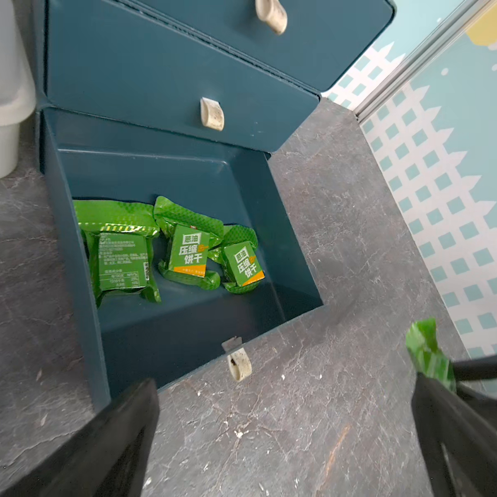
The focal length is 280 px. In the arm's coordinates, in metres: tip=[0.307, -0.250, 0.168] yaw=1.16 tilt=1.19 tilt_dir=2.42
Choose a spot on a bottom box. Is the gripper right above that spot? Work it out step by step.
Bottom box: at (180, 181)
Where the gripper would land: (147, 426)
Offset right in the picture ~ -0.024 m (measured parallel to the ground, though from here the point appears right of the landing spot)
Offset up in the picture ~ 0.206 m
Picture right, in the arm's axes = (cos(yaw), sin(yaw)) = (cos(1.16), sin(1.16)) = (0.399, 0.917)
Picture up, in the arm's axes = (-sin(yaw), cos(yaw)) = (-0.917, 0.399)
Move = offset right * picture right + offset up * picture up = -0.024 * (0.399, 0.917) + 0.206 * (-0.917, 0.399) = (-0.198, 0.060) m
Target = tip + move = (0.307, -0.250) + (-0.198, 0.060) = (0.109, -0.190) m
Length of the move = sqrt((-0.198)**2 + 0.060**2) = 0.207 m
Lined up (within 0.02 m)? 0.207 >= 0.02, so no
